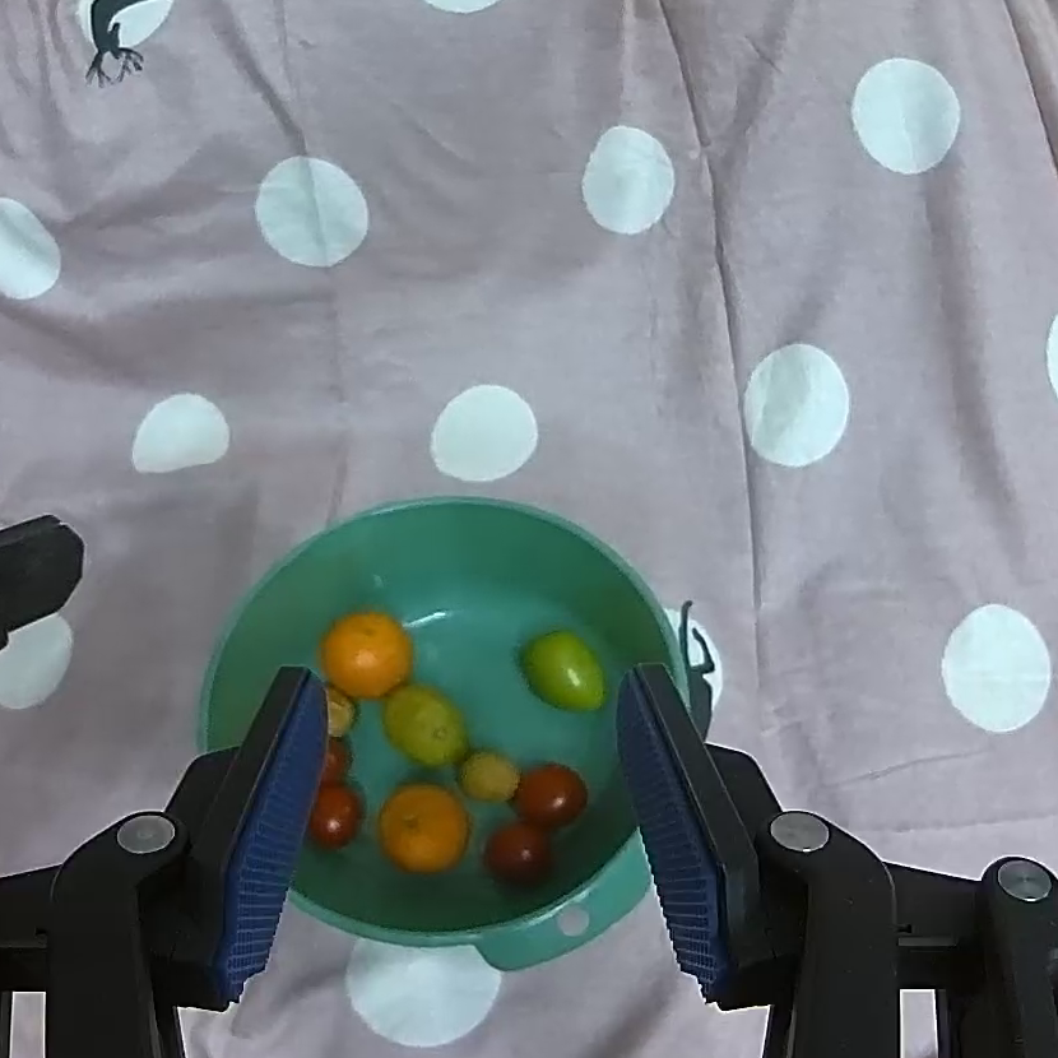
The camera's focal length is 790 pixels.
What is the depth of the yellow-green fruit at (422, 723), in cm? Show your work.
True span ≈ 4.2 cm
Edges: (402, 688), (446, 765)
Span in the image = √((446 − 402)² + (765 − 688)²) = 89 px
Depth = focal length × true span / span in the image = 790 × 4.2 / 89 = 37.3 cm
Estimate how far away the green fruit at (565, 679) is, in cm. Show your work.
True span ≈ 4.1 cm
Edges: (550, 633), (576, 711)
Span in the image = √((576 − 550)² + (711 − 633)²) = 82 px
Depth = focal length × true span / span in the image = 790 × 4.1 / 82 = 39.5 cm
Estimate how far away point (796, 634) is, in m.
0.40
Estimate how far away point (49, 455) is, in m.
0.49
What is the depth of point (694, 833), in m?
0.08
